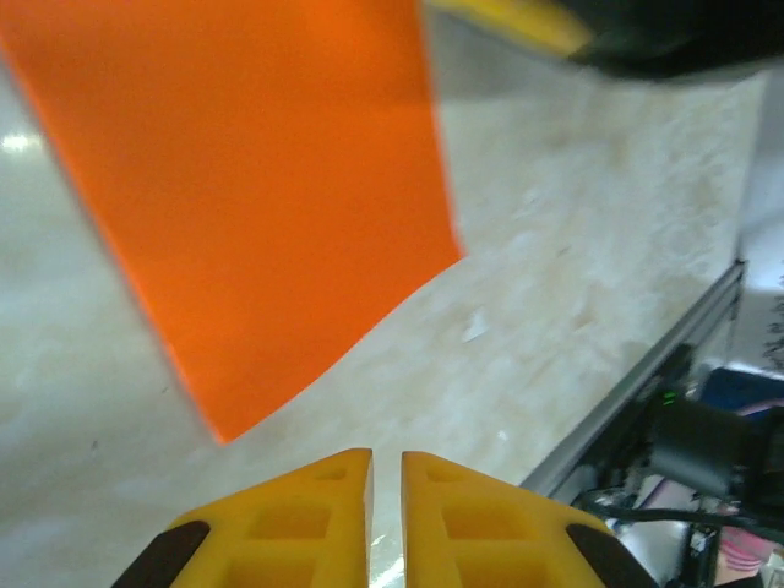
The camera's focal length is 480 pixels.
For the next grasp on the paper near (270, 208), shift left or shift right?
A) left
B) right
A) left
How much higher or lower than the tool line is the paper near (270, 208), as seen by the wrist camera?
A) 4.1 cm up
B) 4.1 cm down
A) 4.1 cm up
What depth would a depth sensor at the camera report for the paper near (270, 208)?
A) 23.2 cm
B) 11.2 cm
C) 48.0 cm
B) 11.2 cm
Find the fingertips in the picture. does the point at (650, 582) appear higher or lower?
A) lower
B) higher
A) lower
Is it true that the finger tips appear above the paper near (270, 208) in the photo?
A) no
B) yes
A) no
